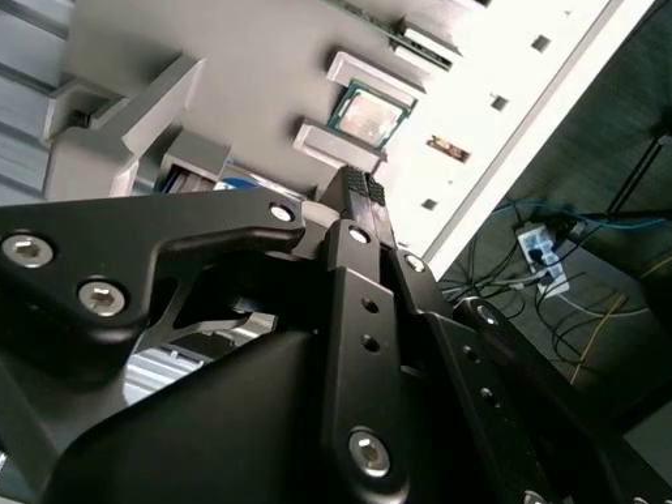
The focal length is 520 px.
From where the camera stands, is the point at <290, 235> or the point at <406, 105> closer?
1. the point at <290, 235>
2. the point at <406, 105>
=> 1
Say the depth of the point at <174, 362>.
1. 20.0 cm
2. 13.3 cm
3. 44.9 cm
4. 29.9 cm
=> 3
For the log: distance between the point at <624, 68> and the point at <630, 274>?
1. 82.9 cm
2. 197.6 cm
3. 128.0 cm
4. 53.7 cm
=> 4
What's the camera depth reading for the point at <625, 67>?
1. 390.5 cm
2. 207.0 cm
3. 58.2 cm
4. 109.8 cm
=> 4
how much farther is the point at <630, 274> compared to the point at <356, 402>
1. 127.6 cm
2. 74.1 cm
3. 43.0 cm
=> 1
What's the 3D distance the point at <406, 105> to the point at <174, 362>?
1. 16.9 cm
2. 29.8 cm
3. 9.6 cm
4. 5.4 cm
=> 2
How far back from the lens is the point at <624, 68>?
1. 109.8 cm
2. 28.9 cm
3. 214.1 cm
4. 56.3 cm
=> 1
